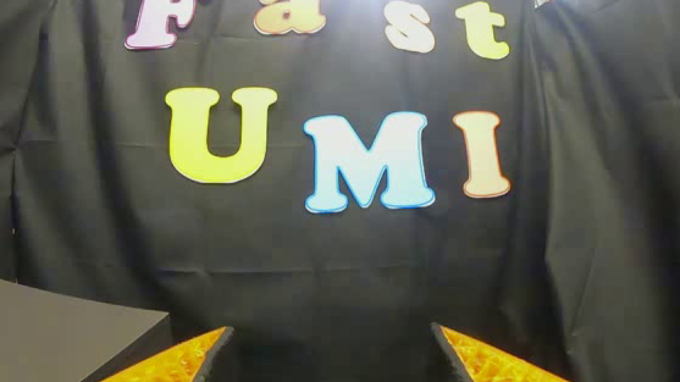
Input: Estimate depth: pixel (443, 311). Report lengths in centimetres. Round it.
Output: It's about 111 centimetres away.
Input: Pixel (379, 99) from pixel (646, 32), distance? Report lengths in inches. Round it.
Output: They're about 35 inches apart.
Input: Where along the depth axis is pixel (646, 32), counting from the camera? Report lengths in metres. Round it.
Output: Looks like 0.83 metres.
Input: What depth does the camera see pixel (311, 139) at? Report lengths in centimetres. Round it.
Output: About 114 centimetres from the camera.
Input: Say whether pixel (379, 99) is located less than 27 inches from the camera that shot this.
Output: No.
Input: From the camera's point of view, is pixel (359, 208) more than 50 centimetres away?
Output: Yes.
